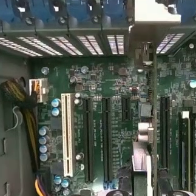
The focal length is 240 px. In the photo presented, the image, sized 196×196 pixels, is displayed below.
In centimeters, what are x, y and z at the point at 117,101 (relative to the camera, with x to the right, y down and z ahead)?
(2.2, 0.4, 25.4)

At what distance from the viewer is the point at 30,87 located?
23.7 cm

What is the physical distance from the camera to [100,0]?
14.1 centimetres

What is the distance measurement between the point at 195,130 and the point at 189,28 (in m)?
0.134

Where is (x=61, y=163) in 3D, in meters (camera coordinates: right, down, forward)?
(-0.038, 0.070, 0.258)

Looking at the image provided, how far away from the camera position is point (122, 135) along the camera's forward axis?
0.831 ft

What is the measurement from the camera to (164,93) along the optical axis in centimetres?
24.8

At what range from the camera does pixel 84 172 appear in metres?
0.256

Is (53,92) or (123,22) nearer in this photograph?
(123,22)

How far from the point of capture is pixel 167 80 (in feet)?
0.812

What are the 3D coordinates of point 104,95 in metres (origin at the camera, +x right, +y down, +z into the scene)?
(0.008, -0.003, 0.255)

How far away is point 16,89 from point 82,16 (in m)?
0.088

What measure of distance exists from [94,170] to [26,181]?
6.9 cm

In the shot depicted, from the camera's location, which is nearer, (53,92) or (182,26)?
(182,26)

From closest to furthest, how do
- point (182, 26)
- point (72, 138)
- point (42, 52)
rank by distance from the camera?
1. point (182, 26)
2. point (42, 52)
3. point (72, 138)

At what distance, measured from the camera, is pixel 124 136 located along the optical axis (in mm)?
253

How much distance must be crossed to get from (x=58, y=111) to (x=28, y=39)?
0.318 feet

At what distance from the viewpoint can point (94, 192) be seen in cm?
25.6

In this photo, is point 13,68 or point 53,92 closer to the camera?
point 13,68

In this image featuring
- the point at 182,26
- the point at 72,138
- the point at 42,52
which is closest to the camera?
the point at 182,26

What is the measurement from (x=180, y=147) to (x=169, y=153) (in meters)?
0.015

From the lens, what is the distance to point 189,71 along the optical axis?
245 millimetres

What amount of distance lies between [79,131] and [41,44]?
10.4 centimetres
